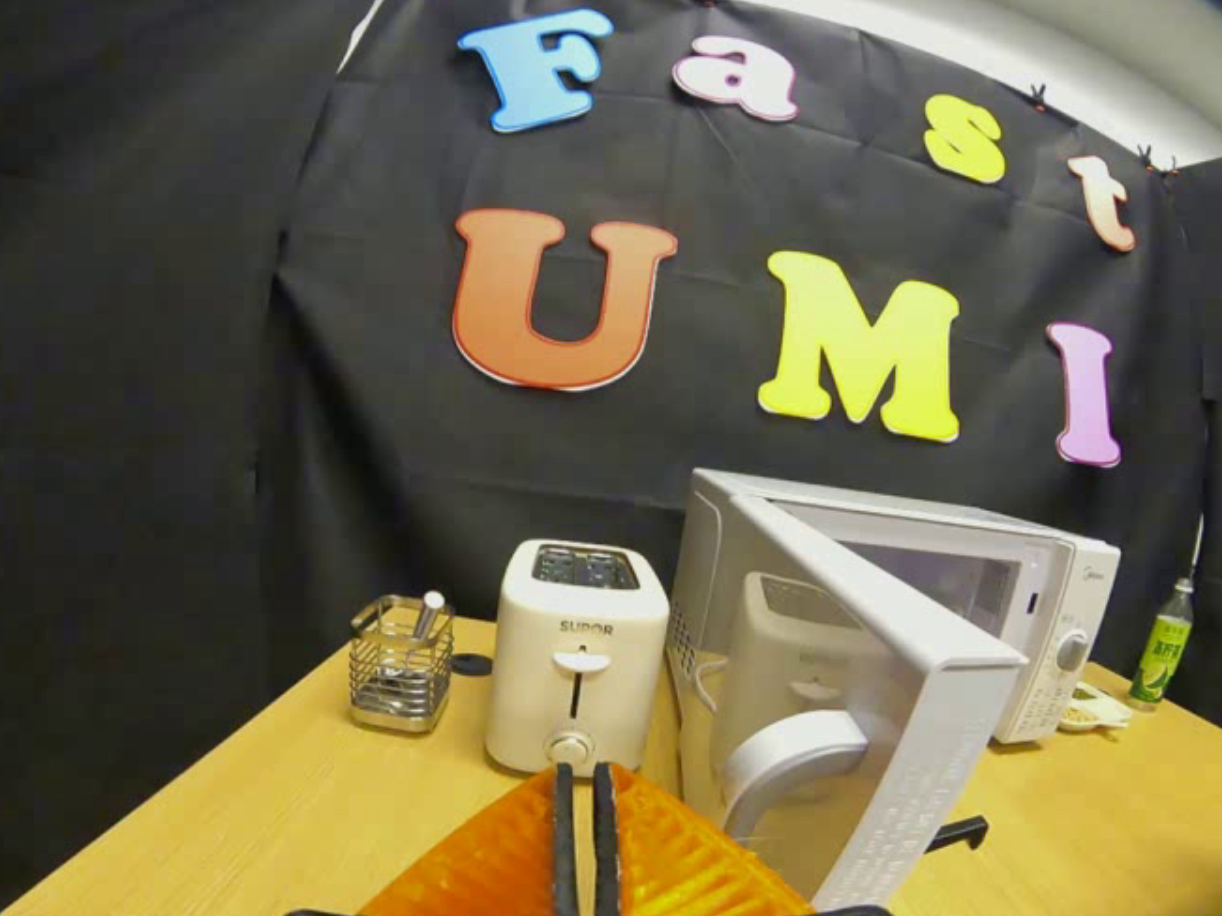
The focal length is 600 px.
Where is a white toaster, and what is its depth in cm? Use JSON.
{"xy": [582, 605], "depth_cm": 37.9}
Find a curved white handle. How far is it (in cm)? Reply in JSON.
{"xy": [824, 755], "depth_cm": 12.9}
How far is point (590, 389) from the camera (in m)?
0.770
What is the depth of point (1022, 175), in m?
0.736
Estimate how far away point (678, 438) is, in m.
0.785
